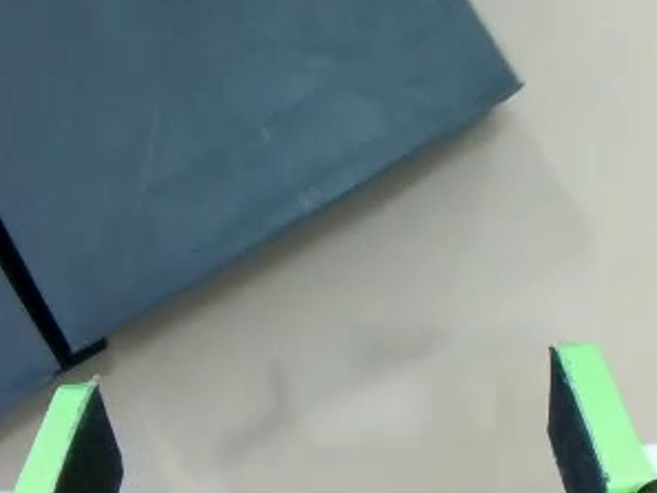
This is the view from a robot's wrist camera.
> From where this photo was taken, how far away is the point at <432, 120>? Tell me briefly.
I'd estimate 12.2 inches.
> From where this photo was taken, how far away is the point at <452, 478>? Tell me briefly.
I'd estimate 13.6 inches.
> From where this photo was taken, how far away is the point at <133, 51>? Tell me briefly.
I'd estimate 12.4 inches.
